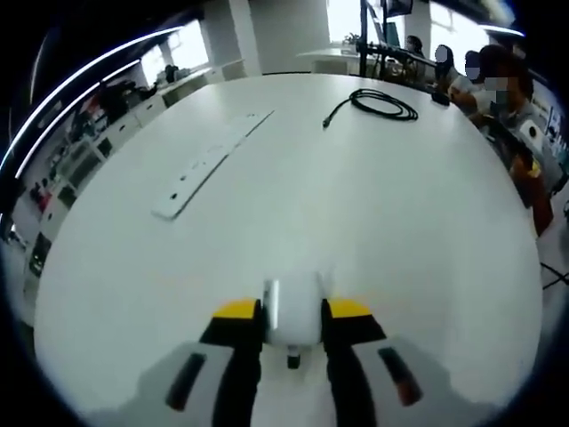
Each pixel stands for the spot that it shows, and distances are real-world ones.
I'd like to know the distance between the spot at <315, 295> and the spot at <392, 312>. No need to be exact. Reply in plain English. A straight line from the spot at <315, 295> to the spot at <392, 312> would be 72 millimetres long.
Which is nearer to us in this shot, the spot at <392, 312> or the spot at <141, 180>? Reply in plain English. Between the spot at <392, 312> and the spot at <141, 180>, the one closer to the camera is the spot at <392, 312>.
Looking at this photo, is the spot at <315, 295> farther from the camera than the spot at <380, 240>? No.
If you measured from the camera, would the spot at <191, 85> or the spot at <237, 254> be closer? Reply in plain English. Between the spot at <237, 254> and the spot at <191, 85>, the nearer to the camera turns out to be the spot at <237, 254>.
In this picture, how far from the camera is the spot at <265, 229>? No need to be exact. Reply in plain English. The spot at <265, 229> lies at roughly 173 millimetres from the camera.
